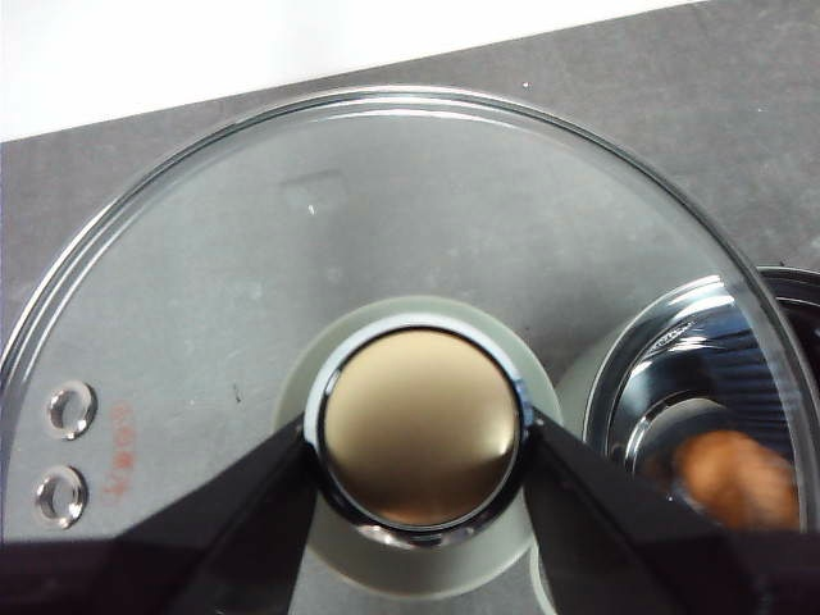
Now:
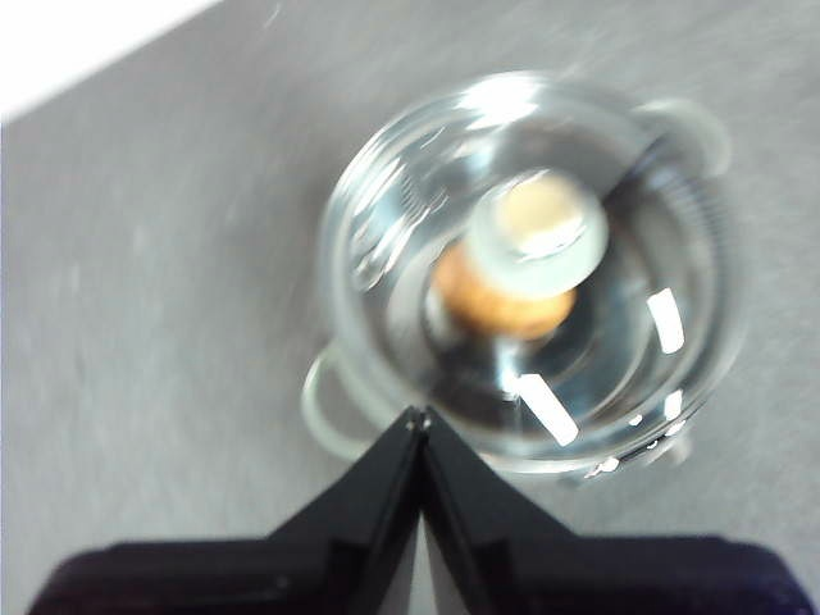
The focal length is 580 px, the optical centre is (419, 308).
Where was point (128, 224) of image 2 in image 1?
[320, 263]
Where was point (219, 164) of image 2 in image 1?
[424, 231]
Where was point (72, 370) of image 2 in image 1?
[227, 394]
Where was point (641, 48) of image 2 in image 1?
out of view
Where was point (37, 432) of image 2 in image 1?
[175, 447]
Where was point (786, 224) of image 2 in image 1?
out of view
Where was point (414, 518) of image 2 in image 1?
on the gripper
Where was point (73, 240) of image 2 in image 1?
[262, 261]
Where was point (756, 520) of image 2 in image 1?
out of view
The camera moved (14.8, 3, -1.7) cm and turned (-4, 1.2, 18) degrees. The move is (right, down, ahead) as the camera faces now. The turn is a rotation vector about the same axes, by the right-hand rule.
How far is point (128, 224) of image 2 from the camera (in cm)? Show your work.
In image 1: (320, 263)
Lens distortion: small
Corrected for the turn = (320, 263) rotated by (4, -1.2, -18) degrees = (292, 258)
Disparity in x = 292 - 128 = 164 px
Pixels from centre = 292 - 419 = -127 px
Depth = (focal length · move right - pixels from centre · move ahead) / disparity = (580 · 14.8 - (-127) · (-1.7)) / 164 = (8584 - 215.9) / 164 = 8368.1 / 164 = 51.0 cm
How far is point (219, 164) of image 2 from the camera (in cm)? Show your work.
In image 1: (424, 231)
Lens distortion: small
Corrected for the turn = (424, 231) rotated by (4, -1.2, -18) degrees = (381, 194)
Disparity in x = 381 - 219 = 162 px
Pixels from centre = 381 - 419 = -38 px
Depth = (focal length · move right - pixels from centre · move ahead) / disparity = (580 · 14.8 - (-38) · (-1.7)) / 162 = (8584 - 64.6) / 162 = 8519.4 / 162 = 52.6 cm
